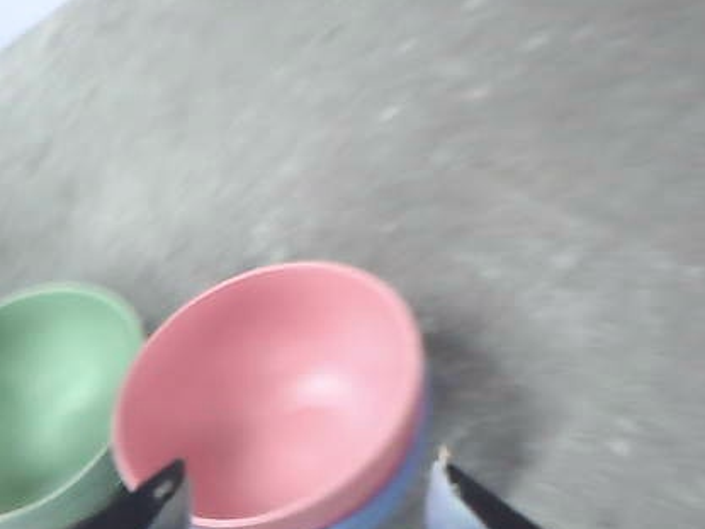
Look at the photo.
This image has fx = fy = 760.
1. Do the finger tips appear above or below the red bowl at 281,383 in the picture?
below
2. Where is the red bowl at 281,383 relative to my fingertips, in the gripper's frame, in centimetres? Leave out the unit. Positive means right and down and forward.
(-1.6, 11.3, 28.0)
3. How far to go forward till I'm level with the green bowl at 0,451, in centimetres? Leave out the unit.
30.0
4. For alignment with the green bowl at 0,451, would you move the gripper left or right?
left
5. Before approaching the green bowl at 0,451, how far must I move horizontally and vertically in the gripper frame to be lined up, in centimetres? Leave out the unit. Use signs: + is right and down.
(-19.0, 16.8)
